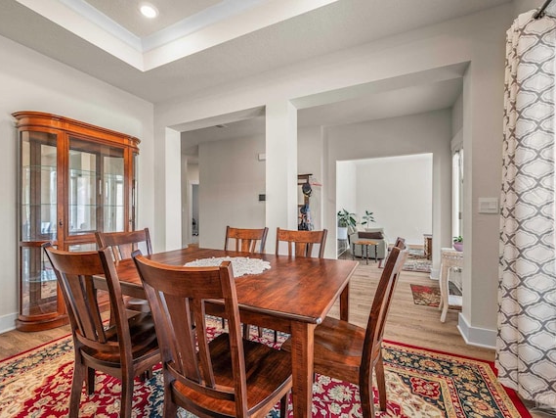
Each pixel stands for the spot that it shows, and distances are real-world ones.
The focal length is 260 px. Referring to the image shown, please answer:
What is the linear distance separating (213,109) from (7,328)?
3.02 meters

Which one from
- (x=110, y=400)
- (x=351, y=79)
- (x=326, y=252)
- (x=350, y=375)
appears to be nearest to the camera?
(x=350, y=375)

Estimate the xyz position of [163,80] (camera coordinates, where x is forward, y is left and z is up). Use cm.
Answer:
(310, 137, 152)

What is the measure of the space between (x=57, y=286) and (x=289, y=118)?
2905 mm

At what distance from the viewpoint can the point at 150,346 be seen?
127 centimetres

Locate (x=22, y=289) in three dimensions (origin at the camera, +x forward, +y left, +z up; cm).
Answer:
(235, 235, -74)

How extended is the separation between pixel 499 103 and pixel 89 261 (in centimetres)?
289

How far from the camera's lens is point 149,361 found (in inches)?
48.0

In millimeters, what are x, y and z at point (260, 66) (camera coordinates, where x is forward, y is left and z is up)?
(2858, 197, 1542)

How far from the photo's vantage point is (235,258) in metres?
1.94

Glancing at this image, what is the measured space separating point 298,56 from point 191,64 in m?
1.13

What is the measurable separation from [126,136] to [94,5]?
1.21 meters

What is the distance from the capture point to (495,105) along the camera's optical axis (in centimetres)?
214

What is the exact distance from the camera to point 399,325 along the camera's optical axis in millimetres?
2562

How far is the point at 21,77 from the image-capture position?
2426 millimetres

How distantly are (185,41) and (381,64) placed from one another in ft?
6.34

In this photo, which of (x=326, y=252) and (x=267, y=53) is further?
(x=326, y=252)

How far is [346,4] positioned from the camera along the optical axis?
6.66ft

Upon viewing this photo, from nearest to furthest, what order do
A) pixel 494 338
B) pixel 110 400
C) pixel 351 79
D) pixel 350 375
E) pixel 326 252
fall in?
1. pixel 350 375
2. pixel 110 400
3. pixel 494 338
4. pixel 351 79
5. pixel 326 252

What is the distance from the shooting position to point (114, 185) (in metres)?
3.03

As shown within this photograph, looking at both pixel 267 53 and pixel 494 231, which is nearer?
pixel 494 231

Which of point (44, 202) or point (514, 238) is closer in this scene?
point (514, 238)

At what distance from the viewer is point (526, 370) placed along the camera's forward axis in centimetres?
154
